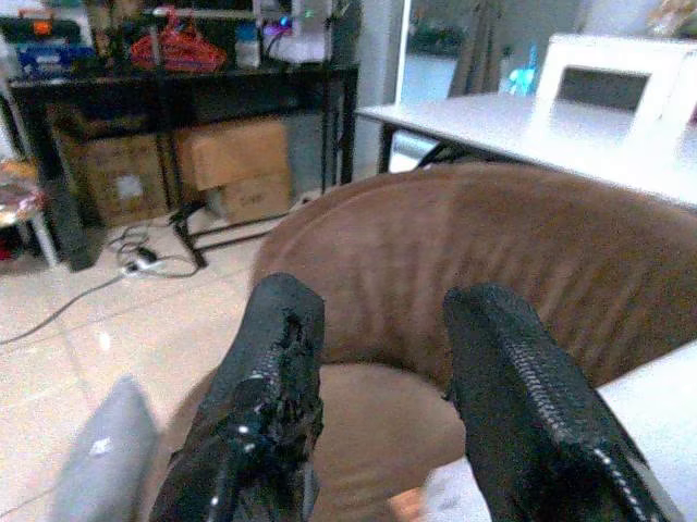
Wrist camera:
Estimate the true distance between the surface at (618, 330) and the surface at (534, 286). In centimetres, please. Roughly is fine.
About 11 centimetres.
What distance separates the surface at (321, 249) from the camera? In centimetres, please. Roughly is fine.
About 71 centimetres from the camera.
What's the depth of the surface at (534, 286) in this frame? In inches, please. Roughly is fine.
Depth: 24 inches.
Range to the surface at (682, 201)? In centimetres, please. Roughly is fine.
It's roughly 58 centimetres from the lens.
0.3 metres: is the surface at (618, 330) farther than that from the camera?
yes
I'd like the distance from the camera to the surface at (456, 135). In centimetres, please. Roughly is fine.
Maybe 86 centimetres.
